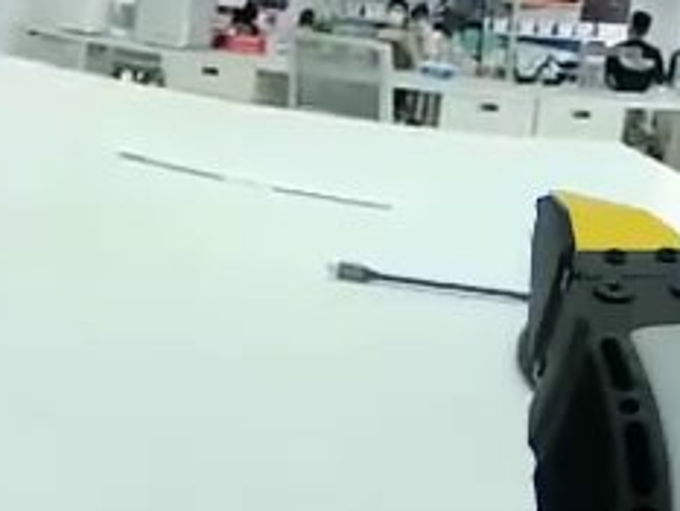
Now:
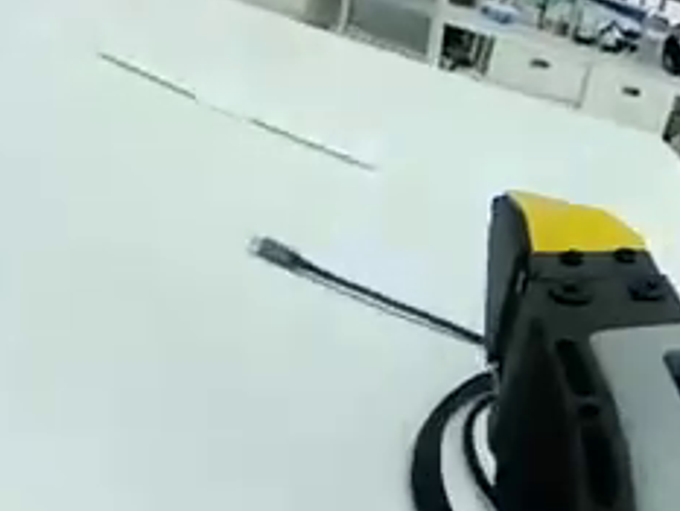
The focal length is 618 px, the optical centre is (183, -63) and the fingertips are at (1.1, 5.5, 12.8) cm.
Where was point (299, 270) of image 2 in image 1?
[373, 282]
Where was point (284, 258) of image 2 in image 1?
[359, 275]
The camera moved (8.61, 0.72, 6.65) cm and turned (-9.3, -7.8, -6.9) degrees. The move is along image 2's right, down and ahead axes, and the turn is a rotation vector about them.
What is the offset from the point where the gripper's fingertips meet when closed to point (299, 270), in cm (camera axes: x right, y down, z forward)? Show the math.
Match in image 1: (373, 282)
Lens distortion: too large to triangulate
Estimated depth ≈ 29.8 cm
Right of the camera ≈ 6.3 cm
Down from the camera ≈ 18.1 cm
Offset = (right, down, depth) − fingertips = (6.3, 18.1, 29.8) − (1.1, 5.5, 12.8) = (5.2, 12.6, 17.0) cm
Would the fingertips close on that exact spot? no
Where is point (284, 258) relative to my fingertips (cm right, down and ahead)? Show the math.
Match in image 1: (359, 275)
Lens distortion: too large to triangulate
Estimated depth ≈ 30.5 cm
Right of the camera ≈ 5.6 cm
Down from the camera ≈ 17.7 cm
Offset = (right, down, depth) − fingertips = (5.6, 17.7, 30.5) − (1.1, 5.5, 12.8) = (4.5, 12.2, 17.7) cm
Would the fingertips close on that exact spot? no
